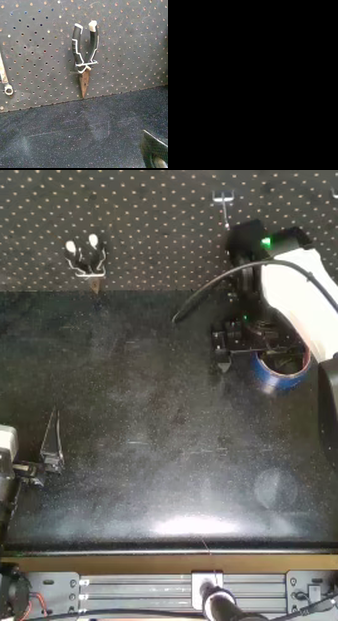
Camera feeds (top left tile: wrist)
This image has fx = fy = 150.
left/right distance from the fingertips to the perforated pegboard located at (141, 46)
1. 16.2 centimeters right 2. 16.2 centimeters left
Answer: 1
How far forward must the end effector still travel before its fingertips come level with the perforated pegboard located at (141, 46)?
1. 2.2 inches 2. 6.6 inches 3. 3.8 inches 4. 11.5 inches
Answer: 4
